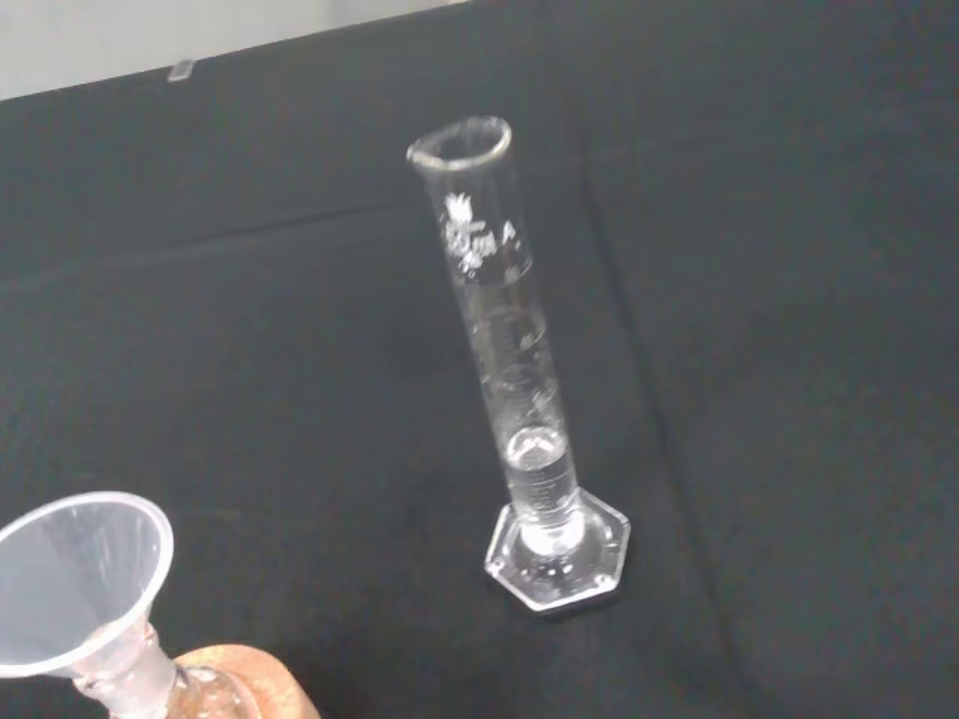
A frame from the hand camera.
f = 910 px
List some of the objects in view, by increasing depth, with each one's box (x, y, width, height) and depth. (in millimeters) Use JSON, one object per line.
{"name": "clear glass flask", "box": [0, 493, 259, 226], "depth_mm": 283}
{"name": "glass graduated cylinder", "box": [459, 268, 125, 286], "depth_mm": 298}
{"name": "clear glass flask", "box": [408, 118, 221, 493], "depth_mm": 368}

